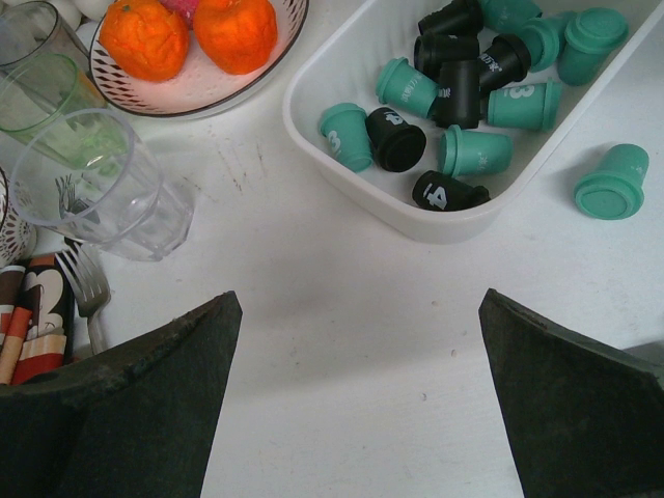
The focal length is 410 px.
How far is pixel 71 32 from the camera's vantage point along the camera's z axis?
0.333 meters

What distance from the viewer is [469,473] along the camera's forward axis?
0.220 metres

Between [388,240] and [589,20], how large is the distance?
196 millimetres

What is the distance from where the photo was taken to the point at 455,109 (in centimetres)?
27.2

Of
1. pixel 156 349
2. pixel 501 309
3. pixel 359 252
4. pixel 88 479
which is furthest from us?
pixel 359 252

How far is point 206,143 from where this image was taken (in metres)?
0.346

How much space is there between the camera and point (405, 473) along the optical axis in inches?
8.89

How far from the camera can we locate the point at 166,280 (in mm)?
303

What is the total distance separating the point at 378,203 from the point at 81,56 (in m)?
0.296

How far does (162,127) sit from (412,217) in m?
0.261

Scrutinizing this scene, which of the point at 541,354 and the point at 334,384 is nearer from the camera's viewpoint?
the point at 541,354

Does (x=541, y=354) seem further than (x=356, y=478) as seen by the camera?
No

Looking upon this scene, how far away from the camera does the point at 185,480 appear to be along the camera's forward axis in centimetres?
10.1

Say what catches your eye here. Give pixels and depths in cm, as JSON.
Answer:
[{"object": "fork", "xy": [88, 296], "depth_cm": 30.6}, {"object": "basket", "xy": [342, 176], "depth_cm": 23.3}]

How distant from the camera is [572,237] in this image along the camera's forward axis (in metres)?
0.256

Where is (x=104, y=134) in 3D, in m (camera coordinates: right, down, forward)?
(-0.155, -0.079, 0.274)

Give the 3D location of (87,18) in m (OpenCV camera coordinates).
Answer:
(-0.262, -0.249, 0.430)

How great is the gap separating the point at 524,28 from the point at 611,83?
0.075 m
